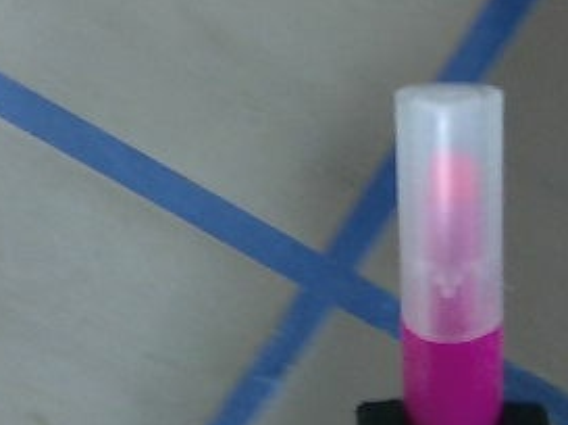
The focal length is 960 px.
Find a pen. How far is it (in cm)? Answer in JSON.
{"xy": [450, 123], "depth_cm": 14.1}
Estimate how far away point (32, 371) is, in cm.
25.6
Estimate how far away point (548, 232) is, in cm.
24.6
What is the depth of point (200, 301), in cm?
25.1
